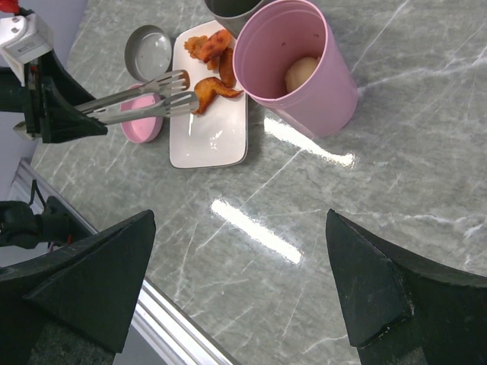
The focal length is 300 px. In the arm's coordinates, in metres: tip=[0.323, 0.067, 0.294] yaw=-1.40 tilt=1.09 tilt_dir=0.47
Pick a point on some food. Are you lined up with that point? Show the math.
Food: pixel (303, 68)
Where the gripper would land, going straight down: (350, 220)
Gap right in the picture ≈ -0.046 m
Gap up in the picture ≈ 0.204 m
Picture right, in the arm's axes = (cos(yaw), sin(yaw)) = (cos(-1.40), sin(-1.40)) = (0.170, -0.985)
Picture up, in the arm's axes = (-sin(yaw), cos(yaw)) = (0.985, 0.170)
Move = gap right × picture right + gap up × picture up = -0.046 × (0.170, -0.985) + 0.204 × (0.985, 0.170) = (0.193, 0.080) m
New position = tip + move = (0.323, 0.067) + (0.193, 0.080) = (0.516, 0.147) m
Length of the move = √(0.193² + 0.080²) = 0.209 m
Lined up (within 0.02 m)? 0.209 ≥ 0.02, so no
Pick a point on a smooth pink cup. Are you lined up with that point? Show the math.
Smooth pink cup: pixel (288, 30)
Where the gripper would land, going straight down: (350, 220)
Gap right in the picture ≈ -0.041 m
Gap up in the picture ≈ 0.219 m
Picture right, in the arm's axes = (cos(yaw), sin(yaw)) = (cos(-1.40), sin(-1.40)) = (0.170, -0.985)
Picture up, in the arm's axes = (-sin(yaw), cos(yaw)) = (0.985, 0.170)
Move = gap right × picture right + gap up × picture up = -0.041 × (0.170, -0.985) + 0.219 × (0.985, 0.170) = (0.209, 0.078) m
New position = tip + move = (0.323, 0.067) + (0.209, 0.078) = (0.532, 0.145) m
Length of the move = √(0.209² + 0.078²) = 0.223 m
Lined up (within 0.02 m)? 0.223 ≥ 0.02, so no
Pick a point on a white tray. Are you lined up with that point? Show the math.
White tray: pixel (210, 140)
Where the gripper would land, going straight down: (350, 220)
Gap right in the picture ≈ -0.222 m
Gap up in the picture ≈ 0.134 m
Picture right, in the arm's axes = (cos(yaw), sin(yaw)) = (cos(-1.40), sin(-1.40)) = (0.170, -0.985)
Picture up, in the arm's axes = (-sin(yaw), cos(yaw)) = (0.985, 0.170)
Move = gap right × picture right + gap up × picture up = -0.222 × (0.170, -0.985) + 0.134 × (0.985, 0.170) = (0.094, 0.241) m
New position = tip + move = (0.323, 0.067) + (0.094, 0.241) = (0.417, 0.308) m
Length of the move = √(0.094² + 0.241²) = 0.259 m
Lined up (within 0.02 m)? 0.259 ≥ 0.02, so no
